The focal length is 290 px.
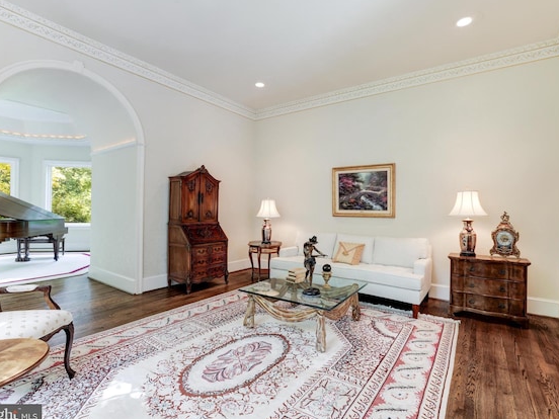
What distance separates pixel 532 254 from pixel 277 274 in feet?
11.1

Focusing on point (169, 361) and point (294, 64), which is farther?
point (294, 64)

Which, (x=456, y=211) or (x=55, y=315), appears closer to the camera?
(x=55, y=315)

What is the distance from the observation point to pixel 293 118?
18.6 feet

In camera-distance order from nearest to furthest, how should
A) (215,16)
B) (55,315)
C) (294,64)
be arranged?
(55,315), (215,16), (294,64)

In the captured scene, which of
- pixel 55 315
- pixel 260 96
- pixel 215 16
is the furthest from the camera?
pixel 260 96

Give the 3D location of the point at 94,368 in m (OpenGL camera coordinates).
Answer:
(-1.39, -1.21, -2.31)

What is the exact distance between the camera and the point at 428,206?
4.16m

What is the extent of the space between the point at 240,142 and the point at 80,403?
4772mm

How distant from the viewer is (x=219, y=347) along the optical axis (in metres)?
2.63

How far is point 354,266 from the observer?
13.0 feet

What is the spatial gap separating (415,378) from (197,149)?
4.49m

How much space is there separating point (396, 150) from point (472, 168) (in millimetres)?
1075

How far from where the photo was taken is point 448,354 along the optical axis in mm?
2441

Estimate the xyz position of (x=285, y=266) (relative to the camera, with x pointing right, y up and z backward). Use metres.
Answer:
(0.10, -0.88, -4.50)

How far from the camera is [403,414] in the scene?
173 cm

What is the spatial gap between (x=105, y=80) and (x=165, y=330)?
3250 mm

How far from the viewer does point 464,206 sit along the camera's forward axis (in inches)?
135

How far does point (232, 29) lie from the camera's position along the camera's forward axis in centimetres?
340

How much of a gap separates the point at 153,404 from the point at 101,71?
394cm

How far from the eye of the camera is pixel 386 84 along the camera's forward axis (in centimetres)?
452

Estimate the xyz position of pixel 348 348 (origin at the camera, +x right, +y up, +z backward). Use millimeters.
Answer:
(619, -1231, -2562)

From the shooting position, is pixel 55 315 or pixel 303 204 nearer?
pixel 55 315
